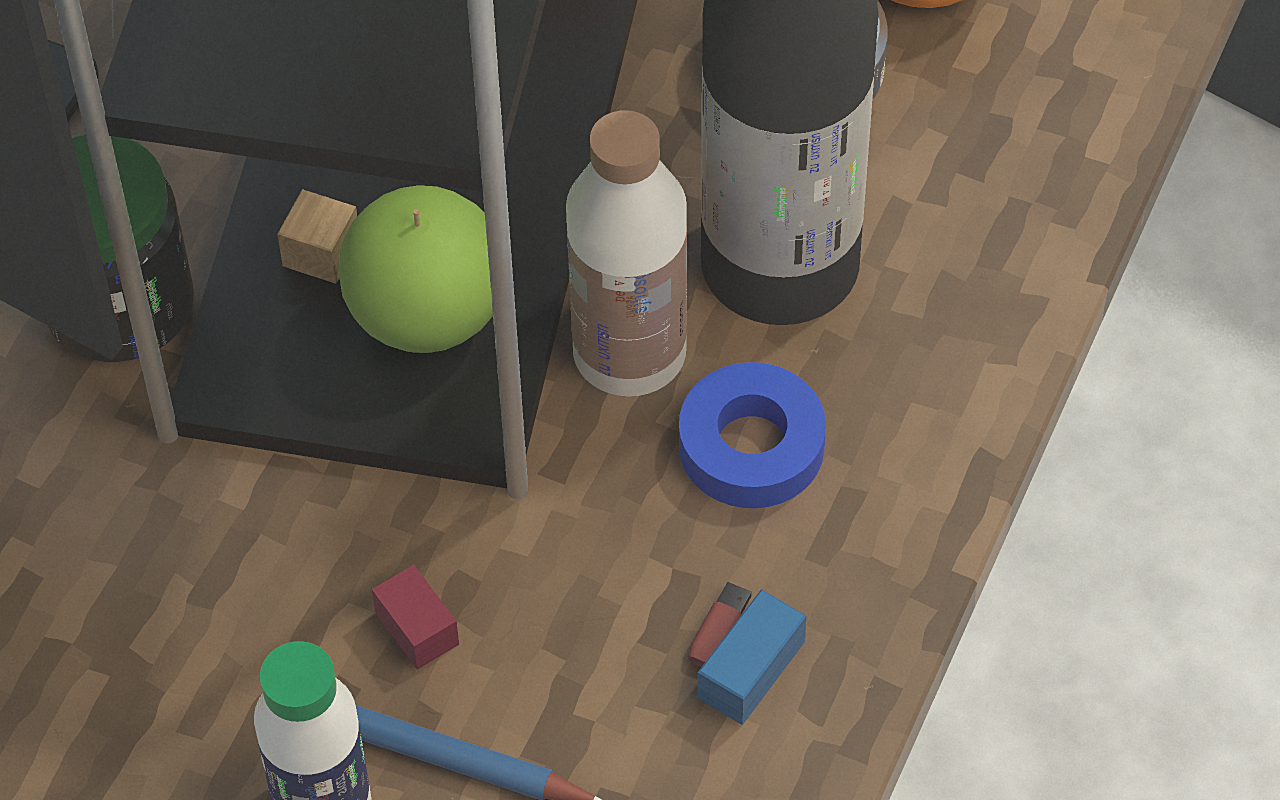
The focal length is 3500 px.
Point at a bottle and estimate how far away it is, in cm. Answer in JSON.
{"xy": [308, 728], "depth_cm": 142.4}
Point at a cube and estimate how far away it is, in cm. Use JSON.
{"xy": [315, 235], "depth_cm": 162.9}
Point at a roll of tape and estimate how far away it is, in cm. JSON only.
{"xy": [747, 470], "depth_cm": 158.3}
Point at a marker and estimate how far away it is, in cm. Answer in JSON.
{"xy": [466, 758], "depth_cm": 151.3}
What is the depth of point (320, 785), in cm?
145.5
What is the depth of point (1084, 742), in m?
2.498
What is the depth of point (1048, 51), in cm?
173.4
